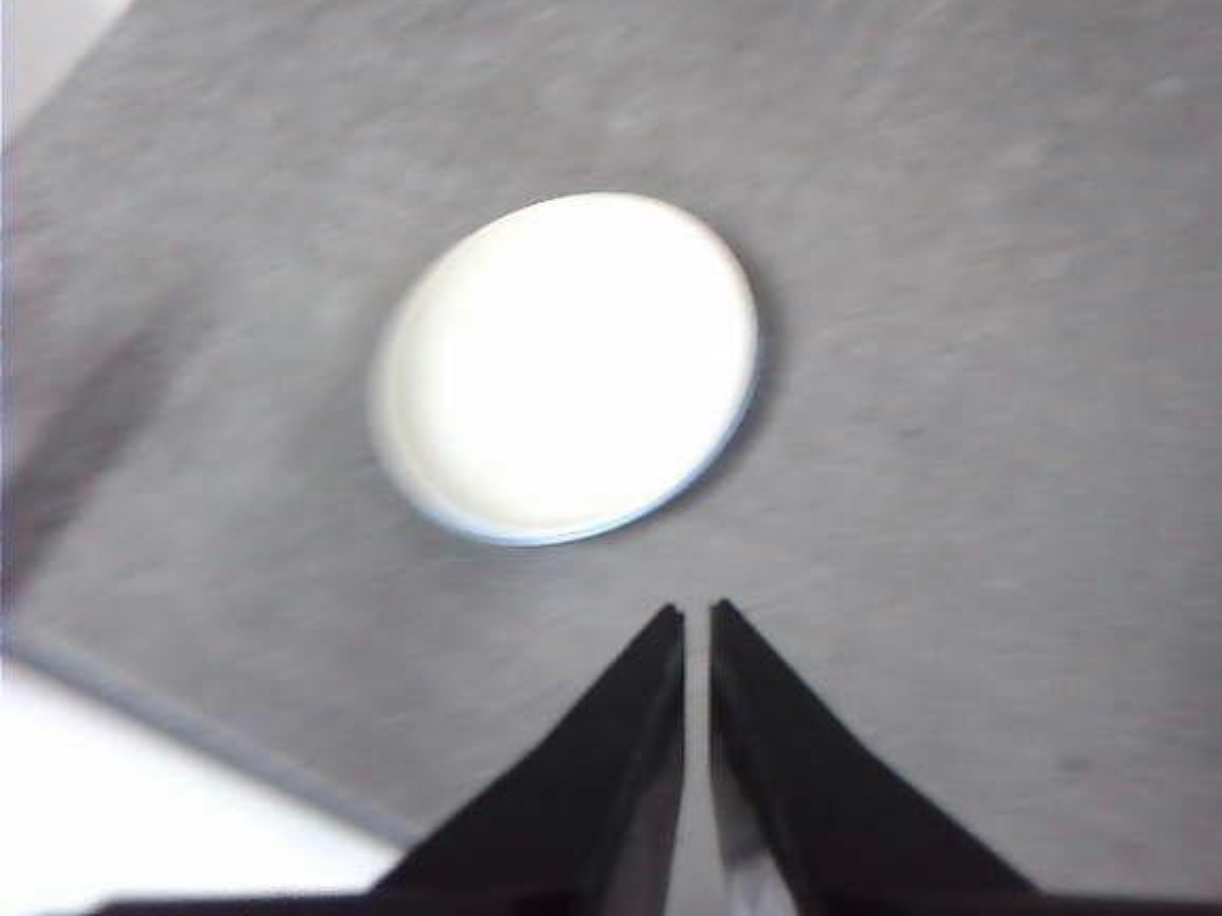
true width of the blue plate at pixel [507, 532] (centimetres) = 23
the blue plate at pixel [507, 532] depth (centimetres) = 47
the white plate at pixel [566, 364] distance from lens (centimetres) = 53
